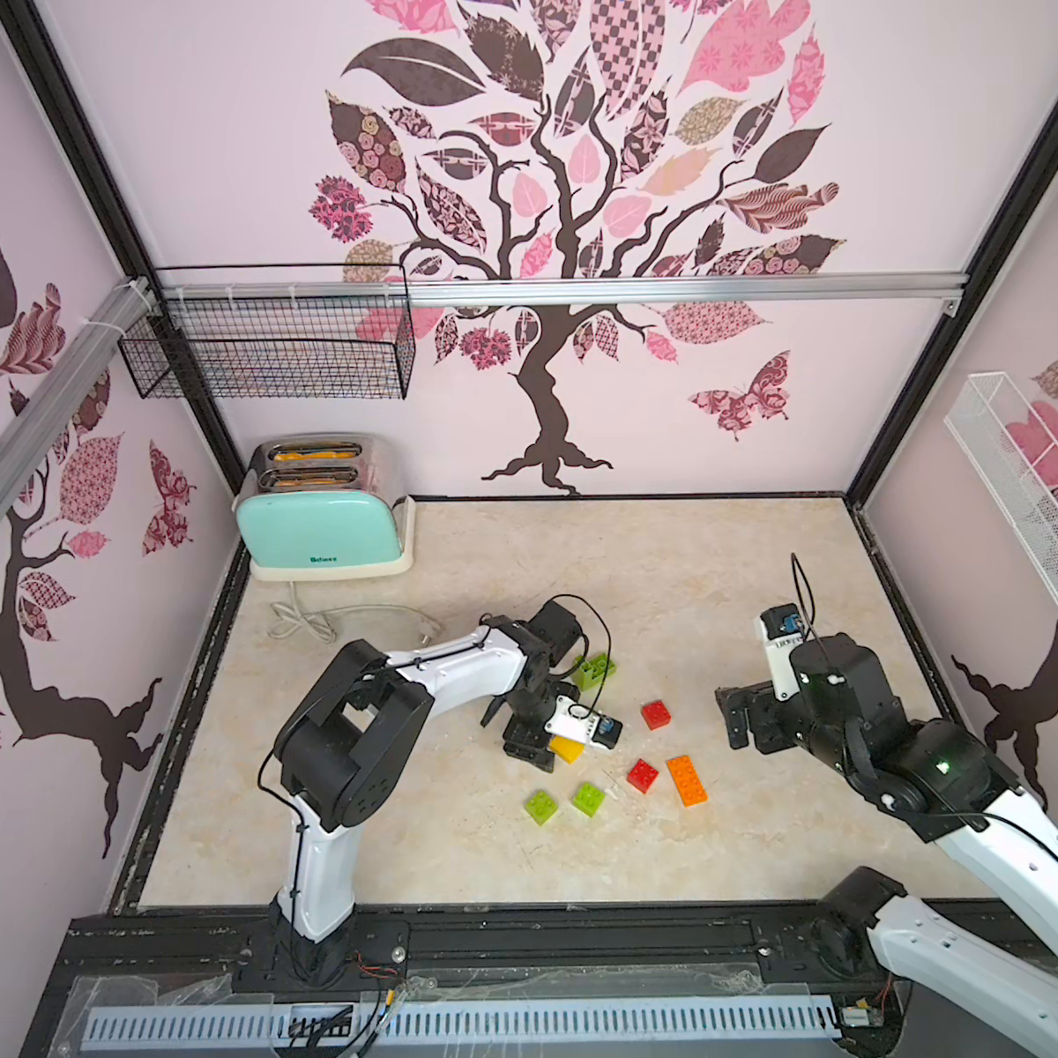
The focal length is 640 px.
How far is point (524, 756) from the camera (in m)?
0.832
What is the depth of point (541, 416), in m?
1.151
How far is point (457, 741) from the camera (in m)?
0.930
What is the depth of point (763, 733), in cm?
65.8
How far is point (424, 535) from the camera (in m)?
1.193
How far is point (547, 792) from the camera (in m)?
0.880
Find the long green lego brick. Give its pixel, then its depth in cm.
(591, 675), 95.6 cm
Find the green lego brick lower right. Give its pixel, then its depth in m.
(587, 800), 0.856 m
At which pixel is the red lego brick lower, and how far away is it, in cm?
(643, 776), 87.2 cm
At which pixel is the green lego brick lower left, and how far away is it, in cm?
(541, 807), 85.3 cm
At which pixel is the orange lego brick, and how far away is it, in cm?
(690, 789), 87.4 cm
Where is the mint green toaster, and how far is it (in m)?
(306, 498), 1.006 m
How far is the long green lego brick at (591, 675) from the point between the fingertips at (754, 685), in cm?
26.4
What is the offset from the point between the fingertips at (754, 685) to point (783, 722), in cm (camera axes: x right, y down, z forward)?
-1.2, 1.5, -11.3
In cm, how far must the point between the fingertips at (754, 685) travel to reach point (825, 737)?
18.1
